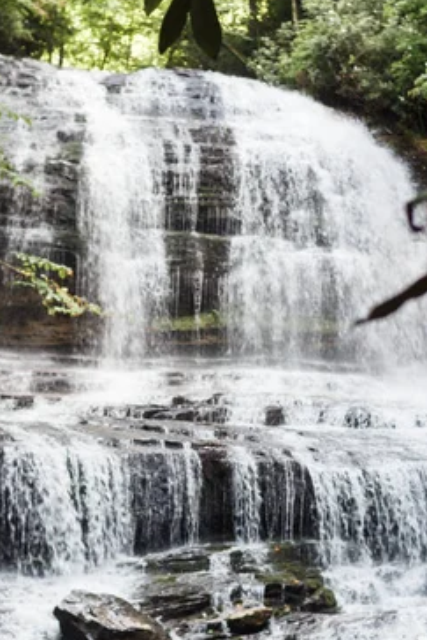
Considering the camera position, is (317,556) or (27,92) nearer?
(317,556)

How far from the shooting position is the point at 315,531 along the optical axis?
8.34m

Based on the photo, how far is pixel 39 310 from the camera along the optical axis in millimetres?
13579

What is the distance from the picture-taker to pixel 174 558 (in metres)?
7.63

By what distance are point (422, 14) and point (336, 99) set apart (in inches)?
98.6

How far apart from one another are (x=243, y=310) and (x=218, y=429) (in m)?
5.26

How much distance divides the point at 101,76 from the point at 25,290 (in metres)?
6.06

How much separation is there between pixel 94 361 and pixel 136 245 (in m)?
2.26

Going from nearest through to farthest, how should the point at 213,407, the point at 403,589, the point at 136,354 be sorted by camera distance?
the point at 403,589 < the point at 213,407 < the point at 136,354

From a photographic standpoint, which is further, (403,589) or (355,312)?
(355,312)

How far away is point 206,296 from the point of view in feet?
47.1

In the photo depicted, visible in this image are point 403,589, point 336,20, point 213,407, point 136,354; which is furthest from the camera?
point 336,20

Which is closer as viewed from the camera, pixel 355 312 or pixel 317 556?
pixel 317 556

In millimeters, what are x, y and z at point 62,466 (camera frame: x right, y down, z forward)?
(-1386, 1346, 7890)

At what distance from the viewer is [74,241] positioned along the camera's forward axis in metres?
14.1

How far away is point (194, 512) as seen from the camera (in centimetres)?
813

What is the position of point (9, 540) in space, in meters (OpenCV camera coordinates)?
(-1.78, 1.93, 7.50)

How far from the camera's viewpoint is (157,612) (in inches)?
257

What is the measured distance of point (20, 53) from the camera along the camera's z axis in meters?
19.9

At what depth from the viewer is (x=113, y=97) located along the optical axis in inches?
662

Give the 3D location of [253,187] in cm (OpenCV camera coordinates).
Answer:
(72, -236, 1552)

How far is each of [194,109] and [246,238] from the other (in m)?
3.38

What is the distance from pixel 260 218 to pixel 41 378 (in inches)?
217
